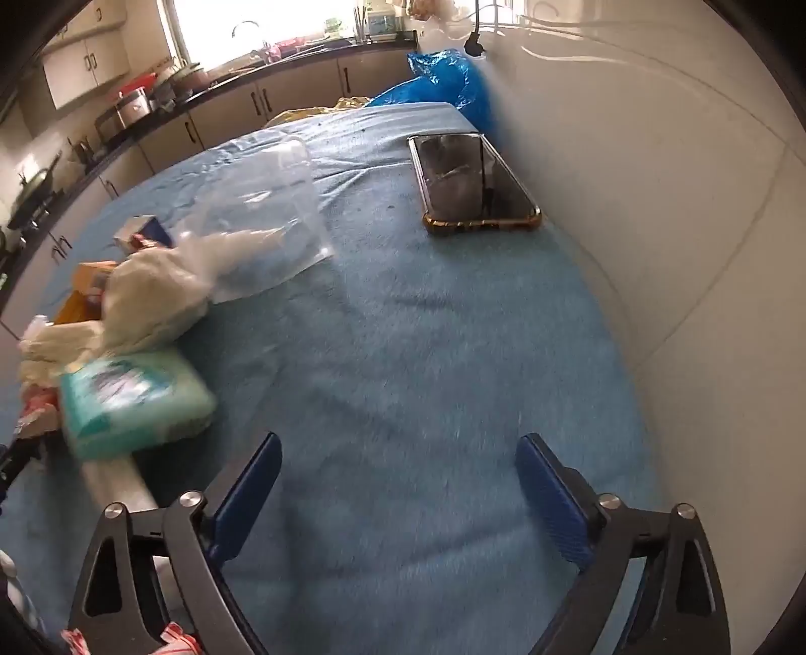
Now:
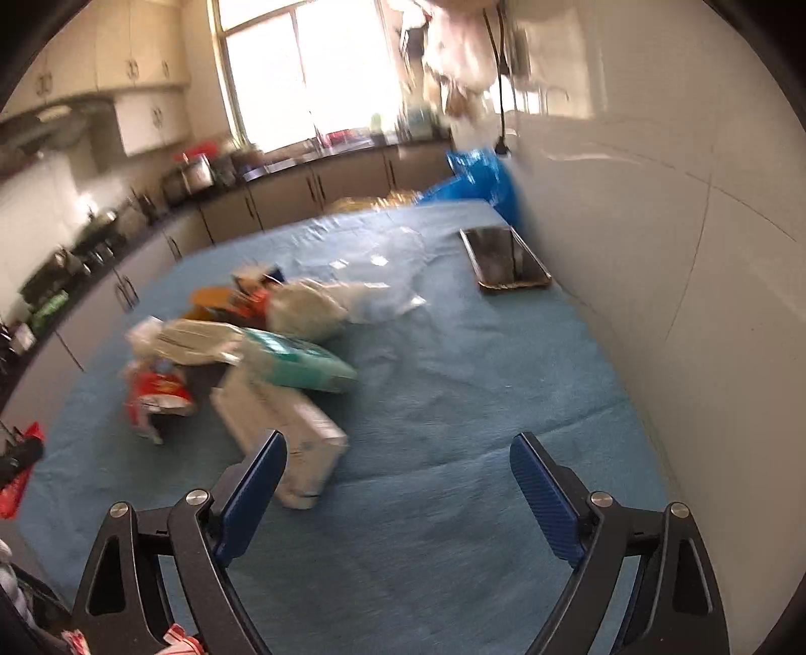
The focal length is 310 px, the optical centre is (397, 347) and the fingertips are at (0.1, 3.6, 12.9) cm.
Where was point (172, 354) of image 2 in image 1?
[39, 378]
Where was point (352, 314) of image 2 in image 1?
[222, 286]
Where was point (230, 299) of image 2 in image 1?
[98, 282]
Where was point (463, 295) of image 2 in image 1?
[399, 239]
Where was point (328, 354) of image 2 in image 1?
[173, 376]
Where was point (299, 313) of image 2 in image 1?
[128, 317]
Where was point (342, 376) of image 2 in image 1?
[186, 418]
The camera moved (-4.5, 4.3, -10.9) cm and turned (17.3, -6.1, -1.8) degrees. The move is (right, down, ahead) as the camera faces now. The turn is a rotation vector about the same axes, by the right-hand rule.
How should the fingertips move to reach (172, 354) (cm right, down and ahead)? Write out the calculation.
In image 1: (39, 378)
Lens distortion: large, but it has little effect on this depth
With the camera's turn undone = (39, 378) rotated by (-17.3, 6.1, 1.8) degrees = (85, 459)
Disparity in y = 459 - 354 = 105 px
Pixels from centre = 459 - 347 = 112 px
Depth = (focal length × move down - pixels from centre × move ahead) / disparity = (310 × 4.3 - 112 × (-10.9)) / 105 = (1333 - (-1220.8)) / 105 = 2553.8 / 105 = 24.3 cm
Right of the camera ≈ -21.8 cm
Down from the camera ≈ 0.7 cm
Offset = (right, down, depth) - fingertips = (-21.8, 0.7, 24.3) - (0.1, 3.6, 12.9) = (-21.9, -2.9, 11.4) cm
If I closed now, would that point be between the fingertips? no
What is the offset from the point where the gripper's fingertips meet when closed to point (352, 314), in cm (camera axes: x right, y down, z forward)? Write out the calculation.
In image 1: (222, 286)
Lens distortion: too large to triangulate
Estimated depth ≈ 30.9 cm
Right of the camera = (x - centre x) × depth / focal length = (352 - 397) × 30.9 / 310 = -4.5 cm
Down from the camera = (y - centre y) × depth / focal length = (314 - 347) × 30.9 / 310 = -3.3 cm
Offset = (right, down, depth) - fingertips = (-4.5, -3.3, 30.9) - (0.1, 3.6, 12.9) = (-4.6, -6.9, 18.0) cm
If I closed now, would that point be between the fingertips? no
